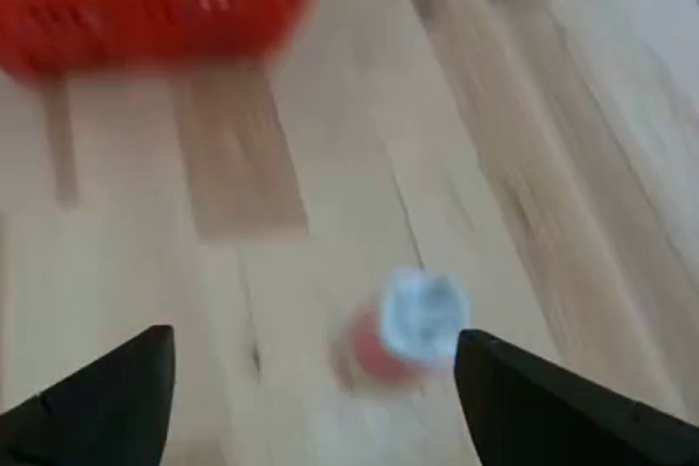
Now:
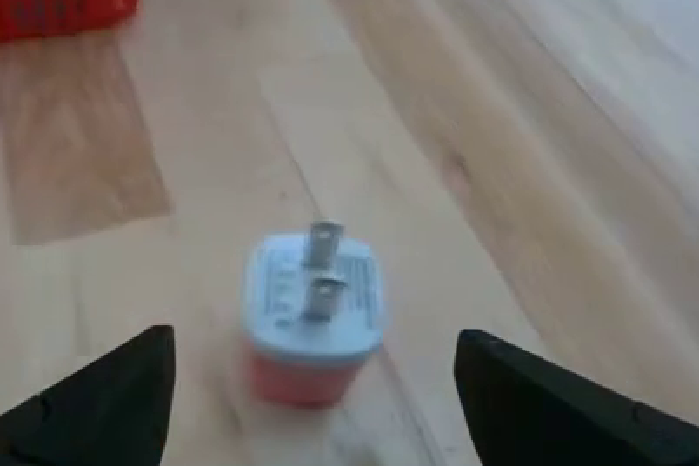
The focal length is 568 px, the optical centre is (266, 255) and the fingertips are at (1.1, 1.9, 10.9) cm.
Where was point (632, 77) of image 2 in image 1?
[665, 146]
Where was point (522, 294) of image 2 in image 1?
[552, 321]
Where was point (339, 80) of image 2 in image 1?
[436, 126]
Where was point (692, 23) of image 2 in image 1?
out of view
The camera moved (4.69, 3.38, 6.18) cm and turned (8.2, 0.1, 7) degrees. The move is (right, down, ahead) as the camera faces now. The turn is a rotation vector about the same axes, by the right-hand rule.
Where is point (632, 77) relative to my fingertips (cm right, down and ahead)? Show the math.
Same point in image 1: (665, 146)
Lens distortion: small
Without the rotation = (665, 146) rotated by (-8.2, -0.1, -7) degrees = (644, 182)
Disparity in y = 182 − 77 = 105 px
Pixels from centre = 182 − 255 = -73 px
Depth = (focal length × move down − pixels from centre × move ahead) ÷ disparity = (568 × 3.38 − (-73) × 6.18) ÷ 105 = (1919.84 − (-451.14)) ÷ 105 = 2370.98 ÷ 105 = 22.6 cm
Right of the camera ≈ 14.8 cm
Down from the camera ≈ -7.2 cm
Offset = (right, down, depth) − fingertips = (14.8, -7.2, 22.6) − (1.1, 1.9, 10.9) = (13.7, -9.1, 11.7) cm
If I closed now, would that point be between the fingertips? no
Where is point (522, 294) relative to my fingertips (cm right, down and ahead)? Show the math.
Same point in image 1: (552, 321)
Lens distortion: small
Without the rotation = (552, 321) rotated by (-8.2, -0.1, -7) degrees = (568, 368)
Disparity in y = 368 − 294 = 74 px
Pixels from centre = 368 − 255 = 113 px
Depth = (focal length × move down − pixels from centre × move ahead) ÷ disparity = (568 × 3.38 − 113 × 6.18) ÷ 74 = (1919.84 − 698.34) ÷ 74 = 1221.5 ÷ 74 = 16.5 cm
Right of the camera = (x − centre x) × depth ÷ focal length = (522 − 266) × 16.5 ÷ 568 = 7.4 cm
Down from the camera = (y − centre y) × depth ÷ focal length = (294 − 255) × 16.5 ÷ 568 = 1.1 cm
Offset = (right, down, depth) − fingertips = (7.4, 1.1, 16.5) − (1.1, 1.9, 10.9) = (6.3, -0.8, 5.6) cm
If I closed now, would that point be between the fingertips? no
